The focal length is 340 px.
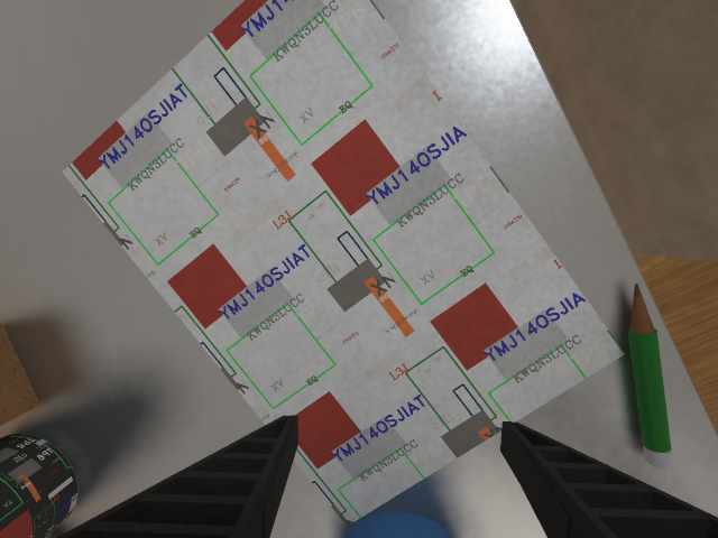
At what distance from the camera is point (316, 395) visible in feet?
0.723

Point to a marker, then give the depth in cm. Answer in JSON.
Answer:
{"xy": [649, 386], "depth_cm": 19.2}

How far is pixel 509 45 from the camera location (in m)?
0.186

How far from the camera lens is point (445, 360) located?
0.692ft

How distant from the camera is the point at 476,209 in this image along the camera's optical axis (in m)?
0.198

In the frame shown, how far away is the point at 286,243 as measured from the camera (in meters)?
0.209

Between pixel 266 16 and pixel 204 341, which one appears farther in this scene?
pixel 204 341

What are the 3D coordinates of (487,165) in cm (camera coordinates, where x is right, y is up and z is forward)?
(7.3, 5.9, 19.4)

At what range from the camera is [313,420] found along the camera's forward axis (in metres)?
0.223

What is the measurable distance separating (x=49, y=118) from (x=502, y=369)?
320mm

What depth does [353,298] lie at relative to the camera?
0.690 ft

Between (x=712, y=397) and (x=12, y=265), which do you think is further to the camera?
(x=712, y=397)

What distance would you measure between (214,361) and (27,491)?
13.4 centimetres

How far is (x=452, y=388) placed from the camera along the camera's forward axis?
0.213 meters

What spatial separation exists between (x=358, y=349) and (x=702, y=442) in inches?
8.47

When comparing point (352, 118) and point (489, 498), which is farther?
point (489, 498)

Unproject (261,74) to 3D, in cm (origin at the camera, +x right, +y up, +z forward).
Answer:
(-5.6, 11.3, 19.8)

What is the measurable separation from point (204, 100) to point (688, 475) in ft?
1.219
